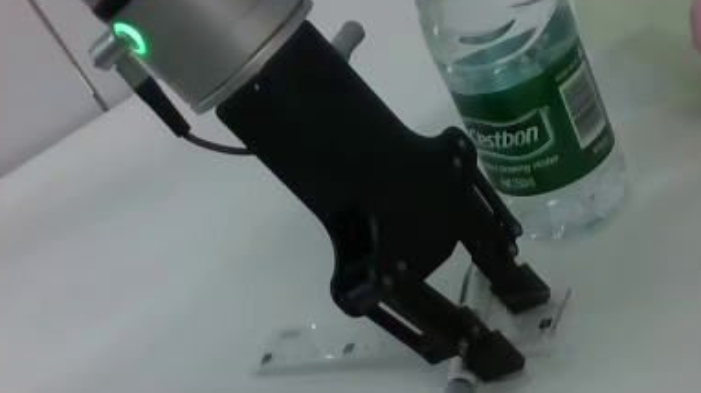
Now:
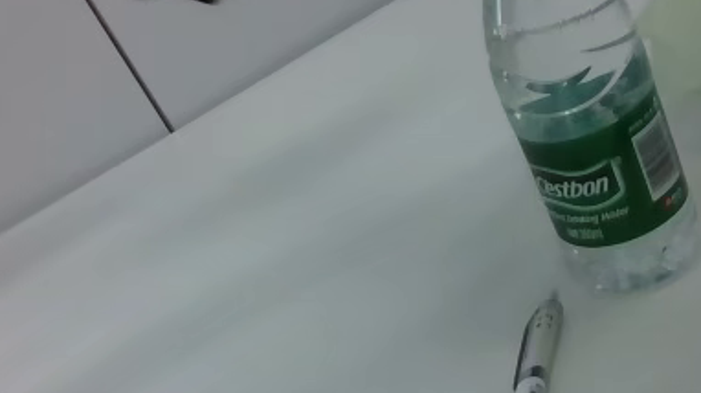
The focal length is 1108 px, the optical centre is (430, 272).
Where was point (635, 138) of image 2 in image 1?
[562, 88]
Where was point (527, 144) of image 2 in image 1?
[459, 97]
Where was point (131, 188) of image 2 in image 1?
[68, 166]
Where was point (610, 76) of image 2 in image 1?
[535, 29]
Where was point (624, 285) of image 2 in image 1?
[558, 233]
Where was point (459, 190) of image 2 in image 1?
hidden
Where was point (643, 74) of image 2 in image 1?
[567, 27]
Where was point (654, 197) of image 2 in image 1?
[582, 145]
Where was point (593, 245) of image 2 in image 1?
[526, 193]
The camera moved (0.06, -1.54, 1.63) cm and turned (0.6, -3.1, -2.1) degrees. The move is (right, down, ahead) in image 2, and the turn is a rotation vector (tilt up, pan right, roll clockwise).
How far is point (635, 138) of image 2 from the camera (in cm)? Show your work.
Same point in image 1: (562, 88)
Lens distortion: small
With the camera's turn undone = (562, 88) rotated by (-0.6, 3.1, 2.1) degrees = (629, 105)
Disparity in y = 105 - 138 = -33 px
Pixels from centre = 105 - 272 = -167 px
Depth = (focal length * move down - pixels from centre * move ahead) / disparity = (1108 * (-1.54) - (-167) * 1.63) / (-33) = (-1706.32 - (-272.21)) / (-33) = -1434.11 / (-33) = 43.5 cm
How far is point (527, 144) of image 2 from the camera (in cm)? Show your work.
Same point in image 1: (459, 97)
Lens distortion: small
With the camera's turn undone = (459, 97) rotated by (-0.6, 3.1, 2.1) degrees = (525, 111)
Disparity in y = 111 - 144 = -33 px
Pixels from centre = 111 - 272 = -161 px
Depth = (focal length * move down - pixels from centre * move ahead) / disparity = (1108 * (-1.54) - (-161) * 1.63) / (-33) = (-1706.32 - (-262.43)) / (-33) = -1443.89 / (-33) = 43.8 cm
